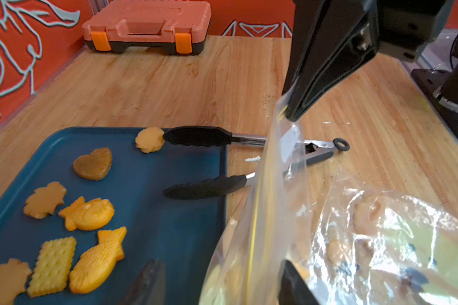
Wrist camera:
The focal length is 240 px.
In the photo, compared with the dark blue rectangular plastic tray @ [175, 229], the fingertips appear lower.
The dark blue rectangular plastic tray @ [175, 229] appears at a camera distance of 0.269 meters.
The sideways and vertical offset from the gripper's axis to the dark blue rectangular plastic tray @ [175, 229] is 0.051 meters to the left and 0.121 meters down.
